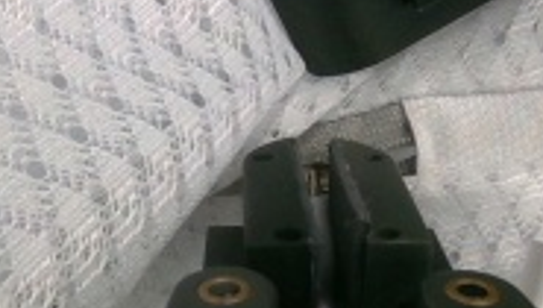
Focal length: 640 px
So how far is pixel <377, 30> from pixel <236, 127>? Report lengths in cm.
~3.3 centimetres
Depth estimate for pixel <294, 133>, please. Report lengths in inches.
~5.3 inches
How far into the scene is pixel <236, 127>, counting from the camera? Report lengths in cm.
~12.9 centimetres
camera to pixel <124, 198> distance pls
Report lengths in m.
~0.116 metres
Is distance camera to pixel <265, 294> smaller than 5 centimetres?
no
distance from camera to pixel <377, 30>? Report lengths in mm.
~125 millimetres
